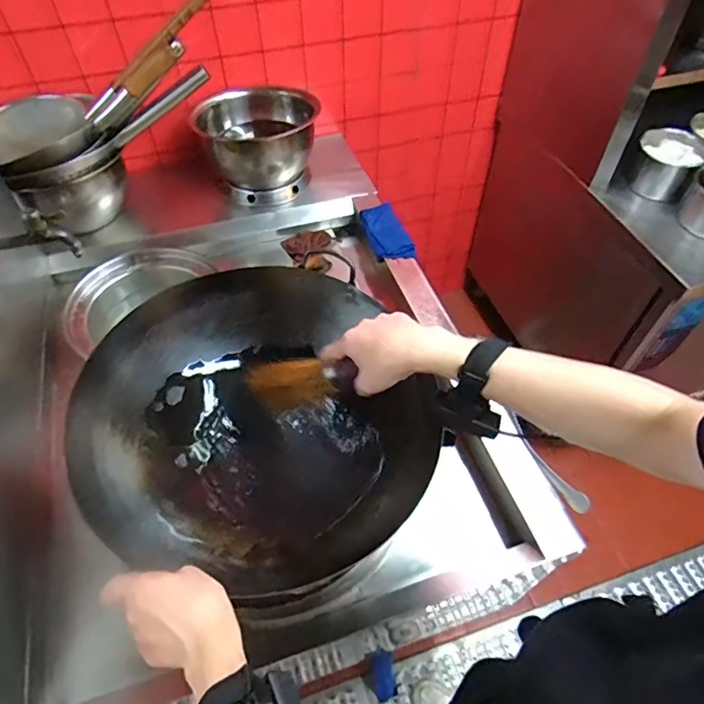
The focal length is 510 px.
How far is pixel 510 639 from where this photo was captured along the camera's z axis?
1364 millimetres

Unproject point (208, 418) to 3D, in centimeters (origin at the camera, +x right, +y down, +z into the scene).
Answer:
(-23.4, 10.9, 82.2)

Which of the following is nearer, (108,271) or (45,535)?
(45,535)

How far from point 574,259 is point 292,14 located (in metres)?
0.932

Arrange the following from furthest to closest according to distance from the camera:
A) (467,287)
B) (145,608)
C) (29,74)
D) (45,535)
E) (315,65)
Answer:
(467,287)
(315,65)
(29,74)
(45,535)
(145,608)

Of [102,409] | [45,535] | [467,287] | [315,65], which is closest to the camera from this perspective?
[102,409]

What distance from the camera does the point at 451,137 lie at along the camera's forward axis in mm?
1661

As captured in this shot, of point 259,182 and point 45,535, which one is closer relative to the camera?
point 45,535

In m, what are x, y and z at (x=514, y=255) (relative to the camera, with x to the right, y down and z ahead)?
(0.499, -0.297, 1.553)

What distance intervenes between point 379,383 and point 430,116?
1296 mm

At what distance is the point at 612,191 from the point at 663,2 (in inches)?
16.02

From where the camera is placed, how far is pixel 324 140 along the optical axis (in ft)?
4.722

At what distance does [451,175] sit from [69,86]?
117.2 cm

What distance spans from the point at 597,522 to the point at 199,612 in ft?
5.080

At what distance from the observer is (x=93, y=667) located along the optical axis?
71.9 cm

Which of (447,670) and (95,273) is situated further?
(447,670)

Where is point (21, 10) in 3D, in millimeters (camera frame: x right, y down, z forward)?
(-678, -701, 1036)

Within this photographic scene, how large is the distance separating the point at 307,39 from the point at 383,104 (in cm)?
32.3

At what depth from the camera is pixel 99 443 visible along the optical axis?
66.8 cm

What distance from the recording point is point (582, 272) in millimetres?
1379

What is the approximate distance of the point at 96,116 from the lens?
39.66 inches

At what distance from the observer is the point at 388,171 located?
1.694 meters

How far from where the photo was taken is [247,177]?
3.926 feet
